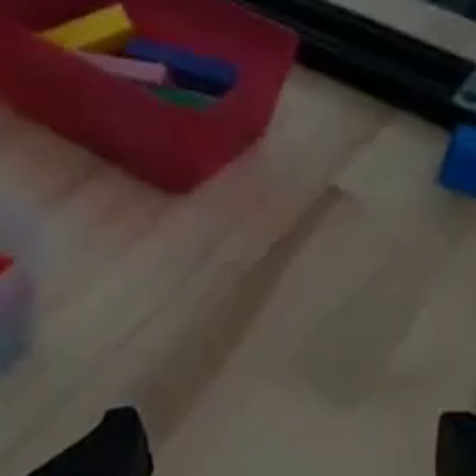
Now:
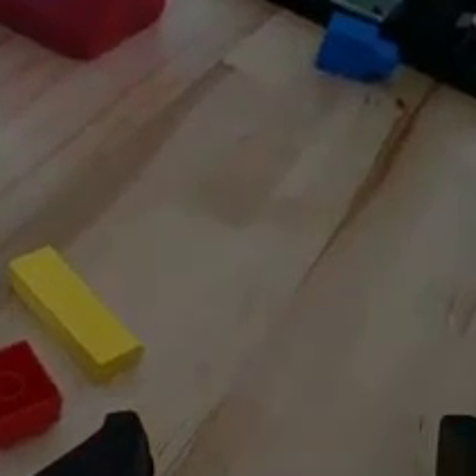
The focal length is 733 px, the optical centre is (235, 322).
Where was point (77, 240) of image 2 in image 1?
[172, 439]
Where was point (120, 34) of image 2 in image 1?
[221, 161]
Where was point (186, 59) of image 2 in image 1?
[292, 185]
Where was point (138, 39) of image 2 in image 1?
[239, 162]
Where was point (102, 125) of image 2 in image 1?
[200, 278]
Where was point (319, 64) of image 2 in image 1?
[442, 180]
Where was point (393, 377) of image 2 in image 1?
out of view
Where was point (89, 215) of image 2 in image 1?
[183, 402]
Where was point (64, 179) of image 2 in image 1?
[156, 353]
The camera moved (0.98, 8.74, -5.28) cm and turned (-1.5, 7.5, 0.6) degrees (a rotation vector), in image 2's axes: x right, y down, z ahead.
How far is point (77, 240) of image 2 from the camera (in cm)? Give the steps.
In image 1: (172, 439)
Lens distortion: small
Corrected for the turn = (172, 439) rotated by (1.5, -7.5, -0.6) degrees = (75, 423)
Parallax in y = 423 − 240 = 183 px
Pixels from centre = 423 − 322 = 101 px
Depth = (focal length × move down − pixels from centre × move ahead) ÷ parallax = (733 × 8.74 − 101 × (-5.28)) ÷ 183 = (6406.42 − (-533.28)) ÷ 183 = 6939.7 ÷ 183 = 37.9 cm
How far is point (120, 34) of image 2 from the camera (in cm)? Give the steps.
In image 1: (221, 161)
Lens distortion: small
Corrected for the turn = (221, 161) rotated by (1.5, -7.5, -0.6) degrees = (122, 139)
Parallax in y = 139 − 34 = 105 px
Pixels from centre = 139 − 322 = -183 px
Depth = (focal length × move down − pixels from centre × move ahead) ÷ parallax = (733 × 8.74 − (-183) × (-5.28)) ÷ 105 = (6406.42 − 966.24) ÷ 105 = 5440.18 ÷ 105 = 51.8 cm
